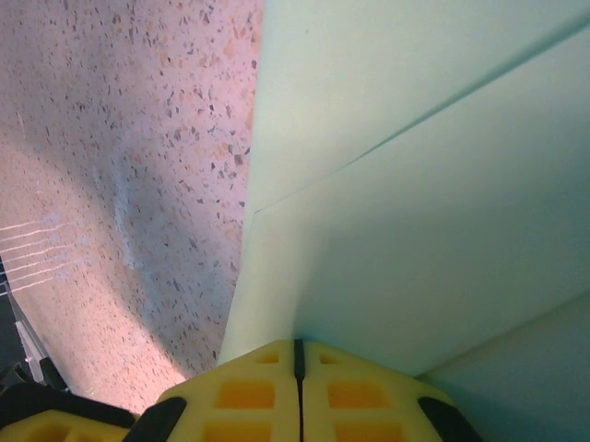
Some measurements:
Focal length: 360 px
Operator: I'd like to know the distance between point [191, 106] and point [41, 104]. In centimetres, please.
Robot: I get 15.0 cm.
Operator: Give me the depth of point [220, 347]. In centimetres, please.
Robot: It's 12.5 cm away.
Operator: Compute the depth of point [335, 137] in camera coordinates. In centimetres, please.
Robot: It's roughly 6.9 cm from the lens.
